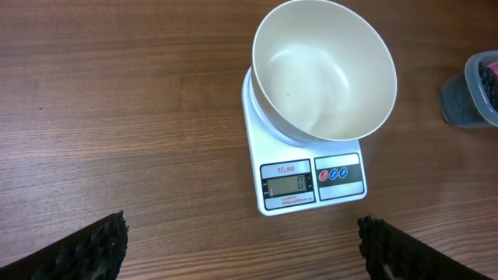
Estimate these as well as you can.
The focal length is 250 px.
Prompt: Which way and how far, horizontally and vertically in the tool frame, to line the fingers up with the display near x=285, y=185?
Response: 45 mm to the right; 114 mm down

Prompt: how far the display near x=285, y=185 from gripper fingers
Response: Approximately 221 mm

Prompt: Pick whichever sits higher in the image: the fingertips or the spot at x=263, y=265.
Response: The fingertips

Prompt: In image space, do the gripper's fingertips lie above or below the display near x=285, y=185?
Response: Below

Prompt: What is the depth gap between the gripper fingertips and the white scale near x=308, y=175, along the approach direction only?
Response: Approximately 197 mm

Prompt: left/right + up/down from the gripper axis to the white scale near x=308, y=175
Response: 75 mm to the right; 108 mm down

